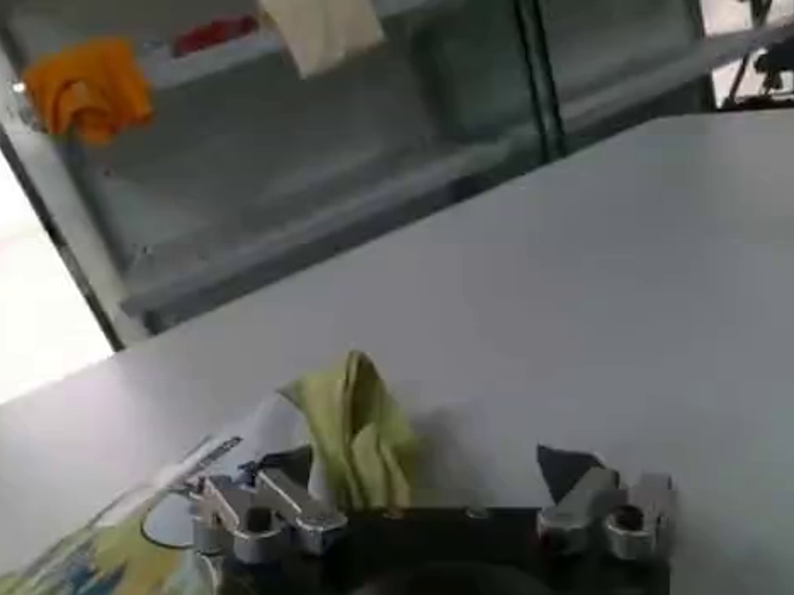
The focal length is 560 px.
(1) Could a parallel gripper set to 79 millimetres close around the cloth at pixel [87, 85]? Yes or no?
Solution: no
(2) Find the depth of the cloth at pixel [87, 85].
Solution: 95.5 centimetres
